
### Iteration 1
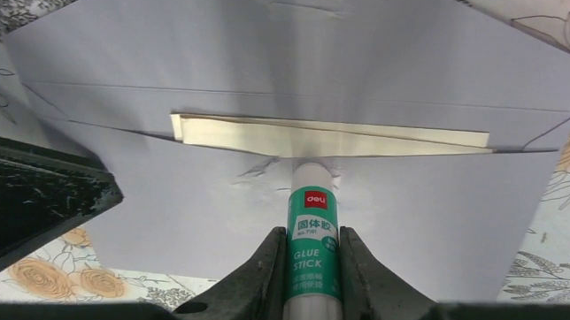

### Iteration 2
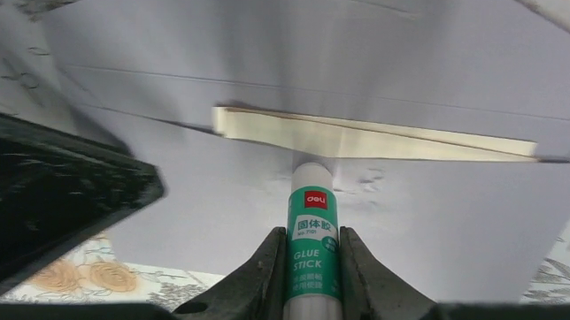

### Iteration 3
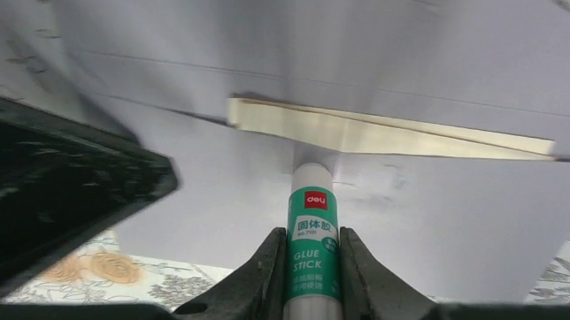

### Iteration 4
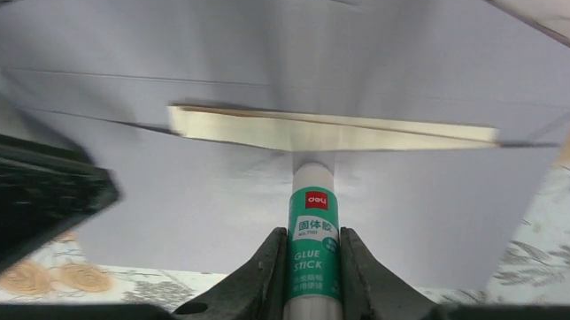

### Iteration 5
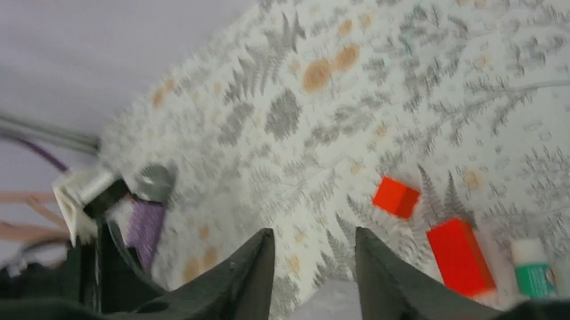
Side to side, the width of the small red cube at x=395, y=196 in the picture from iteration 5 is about 1.3 in.
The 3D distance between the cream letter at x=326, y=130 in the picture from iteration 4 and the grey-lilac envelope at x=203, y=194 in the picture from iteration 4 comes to 2.6 in.
